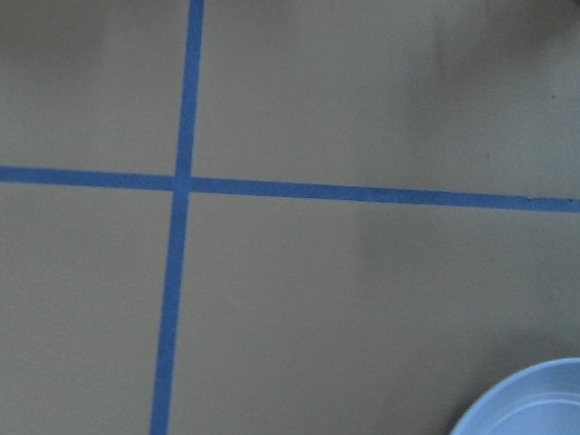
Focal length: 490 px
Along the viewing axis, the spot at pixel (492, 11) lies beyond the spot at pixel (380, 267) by 45 mm.
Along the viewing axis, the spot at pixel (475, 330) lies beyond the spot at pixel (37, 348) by 40 mm.
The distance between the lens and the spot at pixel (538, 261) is 313 mm.
